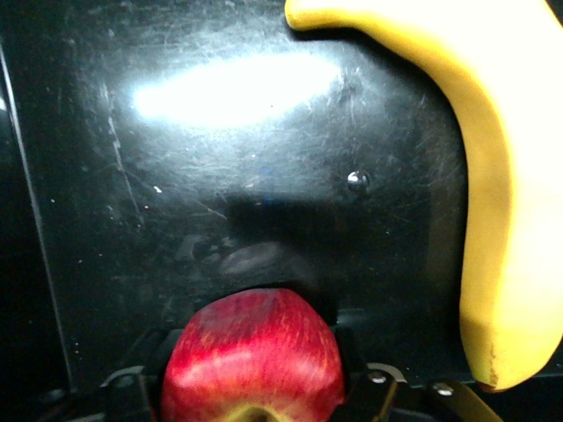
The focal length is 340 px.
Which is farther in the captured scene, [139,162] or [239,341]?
[139,162]

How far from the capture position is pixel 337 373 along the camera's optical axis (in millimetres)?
113

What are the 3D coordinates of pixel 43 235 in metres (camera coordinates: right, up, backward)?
(-0.112, -0.009, -0.157)

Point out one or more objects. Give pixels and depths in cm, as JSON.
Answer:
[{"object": "red apple", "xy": [251, 352], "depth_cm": 10.8}, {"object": "glossy tray floor", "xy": [264, 176], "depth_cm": 15.5}, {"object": "banana", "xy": [493, 176], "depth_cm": 13.3}]

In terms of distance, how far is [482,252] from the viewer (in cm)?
14.3

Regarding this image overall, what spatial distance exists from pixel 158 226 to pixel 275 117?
2.88 inches

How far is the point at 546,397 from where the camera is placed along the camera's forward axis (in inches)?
6.74

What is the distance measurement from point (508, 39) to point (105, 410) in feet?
0.559

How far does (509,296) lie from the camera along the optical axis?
0.133 m

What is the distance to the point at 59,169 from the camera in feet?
0.499

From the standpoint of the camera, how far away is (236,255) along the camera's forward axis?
16.1 centimetres

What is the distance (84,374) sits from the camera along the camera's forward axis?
0.169m

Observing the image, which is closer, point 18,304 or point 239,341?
point 239,341

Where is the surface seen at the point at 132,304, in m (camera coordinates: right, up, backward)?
(-0.073, -0.043, -0.164)

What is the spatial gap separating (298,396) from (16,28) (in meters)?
0.181

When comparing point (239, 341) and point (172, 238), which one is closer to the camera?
point (239, 341)

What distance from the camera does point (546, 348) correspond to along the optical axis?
0.137 meters

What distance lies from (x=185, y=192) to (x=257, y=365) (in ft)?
0.274
